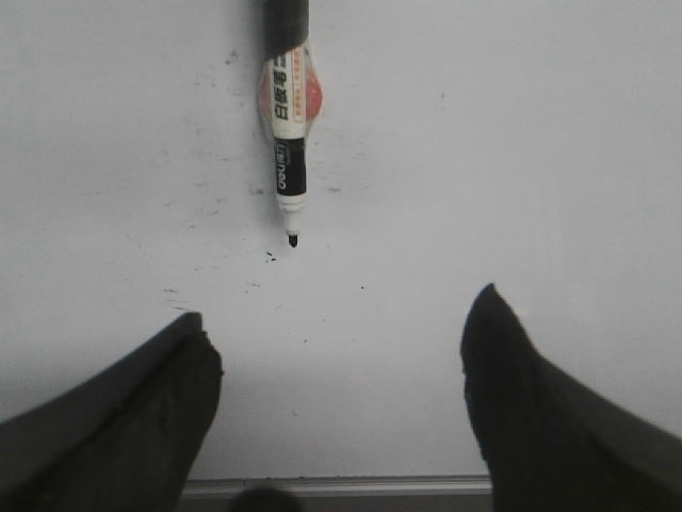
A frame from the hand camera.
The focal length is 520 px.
> What's the z-distance of the spot at pixel 2,412 from the camera?
13.1 in
> Which is at less depth: the spot at pixel 624,318 or the spot at pixel 317,475?
The spot at pixel 624,318
> Please tell me the depth of the spot at pixel 303,31 as seen from the camera.
8.7 in
> Which is farther out, the spot at pixel 662,418 or the spot at pixel 19,163?
The spot at pixel 662,418
> i need the depth for the spot at pixel 574,258
11.5 in
> How far apart, point to point, are the spot at pixel 574,258 and the spot at pixel 624,318?
2.1 in
